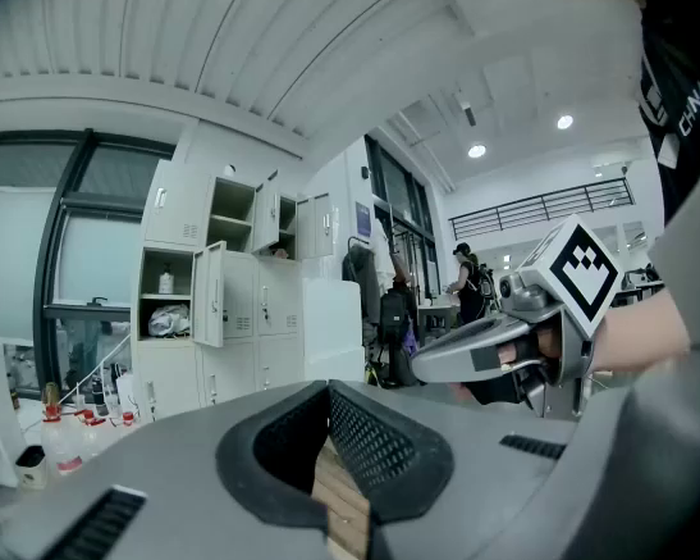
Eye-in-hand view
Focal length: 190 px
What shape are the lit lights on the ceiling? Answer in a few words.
Round, like small discs
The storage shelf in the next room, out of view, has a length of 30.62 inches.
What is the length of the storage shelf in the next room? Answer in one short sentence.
The storage shelf is 30.62 inches long.
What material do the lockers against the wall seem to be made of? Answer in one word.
Metal
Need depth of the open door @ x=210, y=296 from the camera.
67.9 centimetres
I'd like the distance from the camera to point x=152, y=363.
55.6 centimetres
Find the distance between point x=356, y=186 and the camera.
260.4 centimetres
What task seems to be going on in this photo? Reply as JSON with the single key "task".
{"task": "operating hand-held grippers"}
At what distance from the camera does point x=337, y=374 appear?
123.9 centimetres
